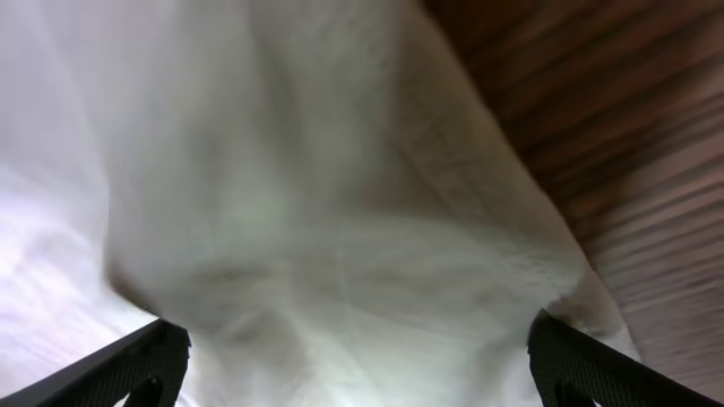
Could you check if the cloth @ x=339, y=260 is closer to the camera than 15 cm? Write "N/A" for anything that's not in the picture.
Yep.
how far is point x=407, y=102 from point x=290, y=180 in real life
About 3.1 cm.
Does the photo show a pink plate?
Nope.
